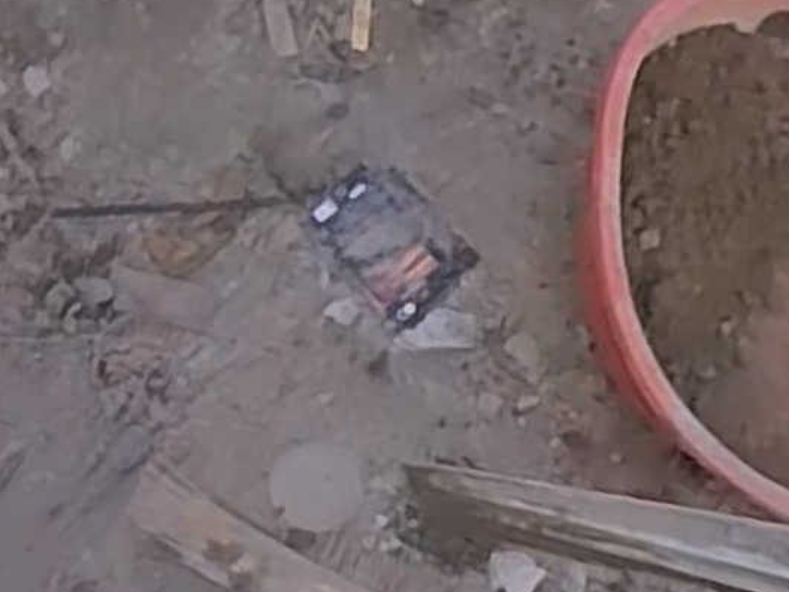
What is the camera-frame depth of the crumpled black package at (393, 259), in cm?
90.1
